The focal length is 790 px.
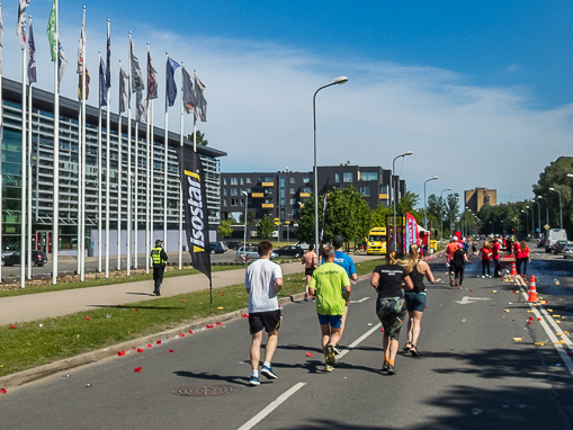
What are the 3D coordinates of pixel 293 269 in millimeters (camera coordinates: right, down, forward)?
(422, 3622, 52319)

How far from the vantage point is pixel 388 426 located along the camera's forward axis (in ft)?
26.1

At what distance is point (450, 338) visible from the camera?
15520 mm

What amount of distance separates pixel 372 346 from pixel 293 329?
3.44 metres

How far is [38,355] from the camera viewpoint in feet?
41.0

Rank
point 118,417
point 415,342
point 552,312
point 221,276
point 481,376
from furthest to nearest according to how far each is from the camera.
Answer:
point 221,276
point 552,312
point 415,342
point 481,376
point 118,417

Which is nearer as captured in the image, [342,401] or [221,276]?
[342,401]

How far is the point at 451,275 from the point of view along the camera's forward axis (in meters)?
32.6

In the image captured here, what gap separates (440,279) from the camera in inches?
1516

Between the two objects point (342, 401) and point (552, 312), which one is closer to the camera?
point (342, 401)

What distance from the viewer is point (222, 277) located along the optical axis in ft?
128

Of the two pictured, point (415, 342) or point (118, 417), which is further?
point (415, 342)

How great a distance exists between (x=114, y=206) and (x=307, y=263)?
4811cm

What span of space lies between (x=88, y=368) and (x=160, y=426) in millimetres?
4549

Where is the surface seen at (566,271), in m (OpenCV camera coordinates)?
(16.79, 3.40, 47.66)

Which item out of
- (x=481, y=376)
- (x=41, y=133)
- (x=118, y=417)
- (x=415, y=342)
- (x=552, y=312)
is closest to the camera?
(x=118, y=417)

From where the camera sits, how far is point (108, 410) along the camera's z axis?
29.1 feet

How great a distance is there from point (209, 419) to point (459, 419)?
2607 millimetres

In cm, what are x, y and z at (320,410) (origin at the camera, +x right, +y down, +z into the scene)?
(37, 216, 876)

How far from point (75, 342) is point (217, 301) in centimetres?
987

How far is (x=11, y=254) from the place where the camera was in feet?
182

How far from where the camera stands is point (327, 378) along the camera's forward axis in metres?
10.9

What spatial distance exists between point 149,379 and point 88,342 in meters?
3.52
